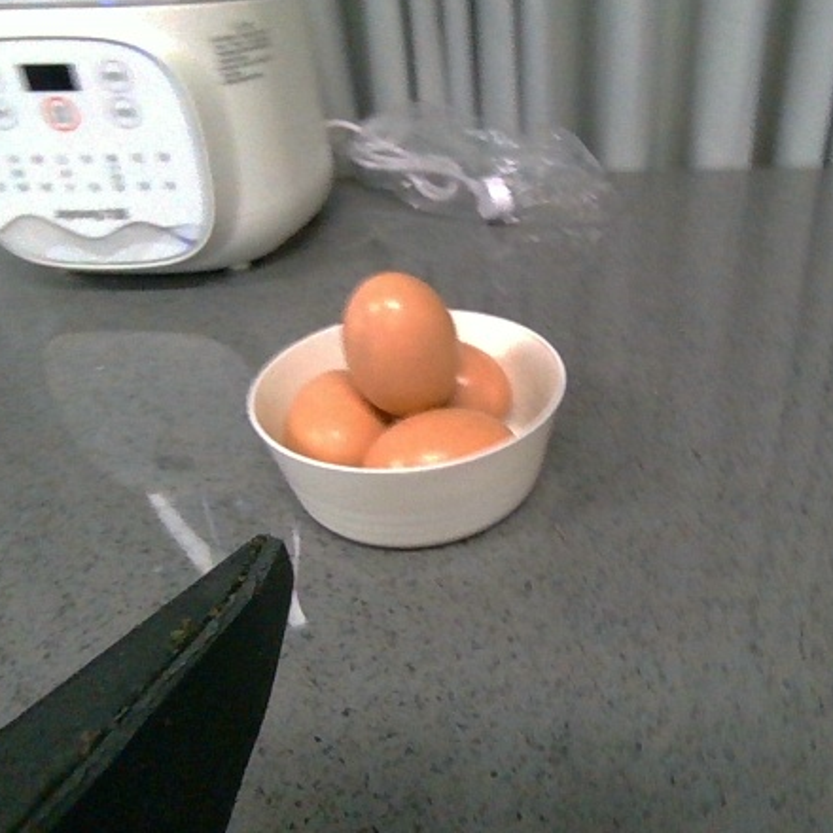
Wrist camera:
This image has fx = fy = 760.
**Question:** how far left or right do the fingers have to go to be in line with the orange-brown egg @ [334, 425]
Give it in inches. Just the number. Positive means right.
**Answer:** -3.0

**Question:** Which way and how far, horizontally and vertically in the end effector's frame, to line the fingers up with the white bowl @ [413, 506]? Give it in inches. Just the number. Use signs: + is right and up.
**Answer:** [-1.7, -3.5]

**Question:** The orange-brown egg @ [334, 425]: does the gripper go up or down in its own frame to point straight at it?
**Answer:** down

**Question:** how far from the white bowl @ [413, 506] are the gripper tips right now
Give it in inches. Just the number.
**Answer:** 6.1

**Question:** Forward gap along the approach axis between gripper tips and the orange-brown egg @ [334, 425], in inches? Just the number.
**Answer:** 6.1

